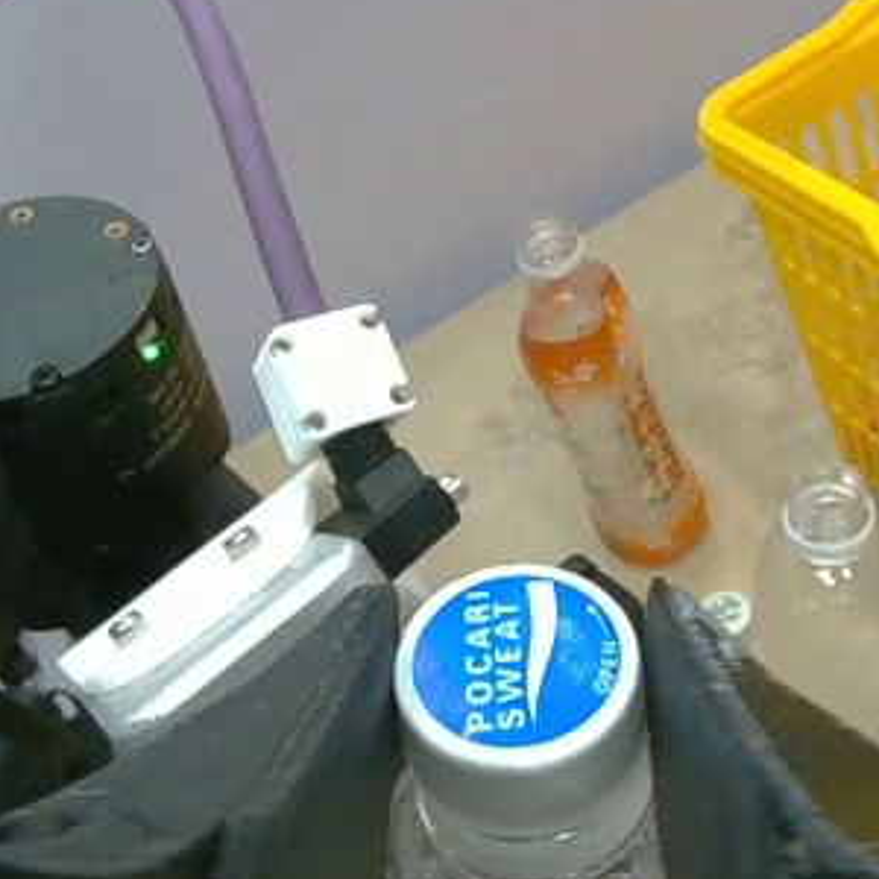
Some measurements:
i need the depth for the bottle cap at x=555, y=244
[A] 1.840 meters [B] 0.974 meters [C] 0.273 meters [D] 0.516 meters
D
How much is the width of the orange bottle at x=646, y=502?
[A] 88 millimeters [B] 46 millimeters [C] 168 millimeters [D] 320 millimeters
B
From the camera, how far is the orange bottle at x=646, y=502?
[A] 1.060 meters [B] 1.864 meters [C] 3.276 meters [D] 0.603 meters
D
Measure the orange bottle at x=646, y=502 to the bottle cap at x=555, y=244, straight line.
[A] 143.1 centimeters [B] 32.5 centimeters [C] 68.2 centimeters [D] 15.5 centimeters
D
